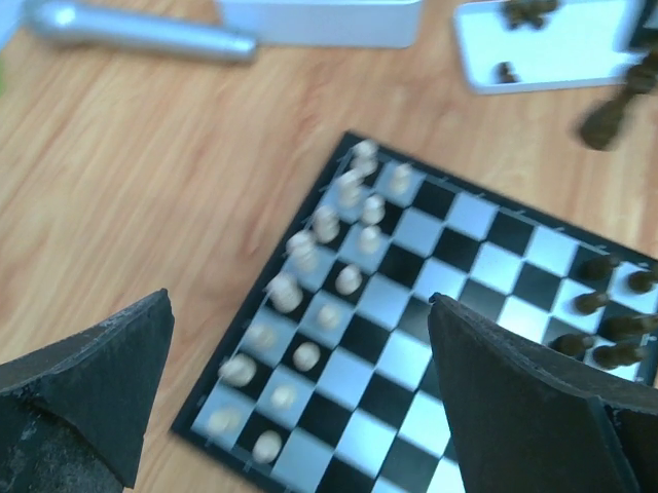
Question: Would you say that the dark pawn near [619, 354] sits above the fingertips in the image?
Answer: No.

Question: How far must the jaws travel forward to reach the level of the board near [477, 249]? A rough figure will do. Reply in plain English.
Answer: 136 millimetres more.

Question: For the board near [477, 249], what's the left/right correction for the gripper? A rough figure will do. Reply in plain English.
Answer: Maybe 134 millimetres right.

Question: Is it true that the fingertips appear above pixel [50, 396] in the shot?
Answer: Yes.

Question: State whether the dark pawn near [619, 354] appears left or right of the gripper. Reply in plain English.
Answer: That's right.

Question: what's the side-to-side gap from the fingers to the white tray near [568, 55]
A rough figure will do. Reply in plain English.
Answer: Just about 247 millimetres right.

